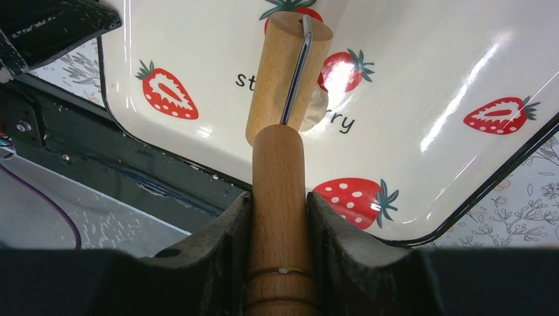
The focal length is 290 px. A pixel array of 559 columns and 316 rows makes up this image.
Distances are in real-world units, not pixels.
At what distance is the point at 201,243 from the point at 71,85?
12.51 inches

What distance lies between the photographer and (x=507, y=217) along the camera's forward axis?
0.879 ft

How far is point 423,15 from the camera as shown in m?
0.19

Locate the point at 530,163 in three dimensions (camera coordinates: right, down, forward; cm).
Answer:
(20.6, 0.4, 23.4)

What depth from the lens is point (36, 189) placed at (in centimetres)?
43.4

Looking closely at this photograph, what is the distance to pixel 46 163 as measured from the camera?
393 millimetres

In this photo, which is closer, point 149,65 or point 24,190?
point 149,65

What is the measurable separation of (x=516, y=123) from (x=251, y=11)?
21.6 cm

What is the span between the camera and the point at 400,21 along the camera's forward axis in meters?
0.20

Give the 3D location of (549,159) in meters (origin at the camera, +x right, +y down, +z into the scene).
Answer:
(0.216, 0.001, 0.229)

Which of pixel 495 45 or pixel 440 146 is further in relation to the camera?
pixel 440 146

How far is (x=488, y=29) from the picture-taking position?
0.19 metres

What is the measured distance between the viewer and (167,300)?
1.63 inches

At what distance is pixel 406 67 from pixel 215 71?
155 millimetres

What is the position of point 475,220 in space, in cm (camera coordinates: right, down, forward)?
(19.1, 6.1, 27.9)

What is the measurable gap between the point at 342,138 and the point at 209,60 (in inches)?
5.24

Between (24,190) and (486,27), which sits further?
(24,190)

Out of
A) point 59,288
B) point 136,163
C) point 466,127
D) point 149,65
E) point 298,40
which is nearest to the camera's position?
point 59,288

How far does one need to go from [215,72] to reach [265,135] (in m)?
0.13

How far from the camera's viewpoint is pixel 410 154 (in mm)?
254

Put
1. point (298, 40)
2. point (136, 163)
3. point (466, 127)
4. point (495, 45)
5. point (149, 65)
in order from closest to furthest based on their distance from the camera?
point (298, 40) < point (495, 45) < point (466, 127) < point (149, 65) < point (136, 163)

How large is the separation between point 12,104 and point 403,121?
1.373 feet

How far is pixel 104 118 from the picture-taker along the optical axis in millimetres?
324
